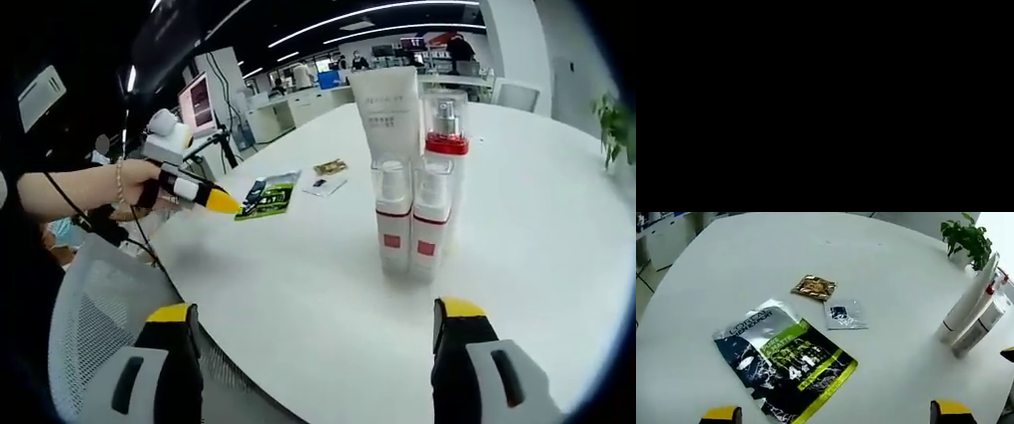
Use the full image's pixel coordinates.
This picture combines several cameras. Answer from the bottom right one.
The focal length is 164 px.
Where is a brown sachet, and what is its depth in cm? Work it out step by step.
Pixel: (814, 286)
Edges: (798, 282), (832, 292)
Size in the image = sqrt((832 - 798)**2 + (292 - 282)**2) = 35 px
True size ~ 6.3 cm
Distance from the camera = focal length * true size / size in the image = 164 * 6.3 / 35 = 29.5 cm
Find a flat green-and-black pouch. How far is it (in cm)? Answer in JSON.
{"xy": [786, 365], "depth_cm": 17.7}
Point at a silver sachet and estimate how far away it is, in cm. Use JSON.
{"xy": [845, 314], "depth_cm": 25.0}
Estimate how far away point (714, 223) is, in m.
0.525
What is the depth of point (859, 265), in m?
0.370
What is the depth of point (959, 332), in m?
0.234
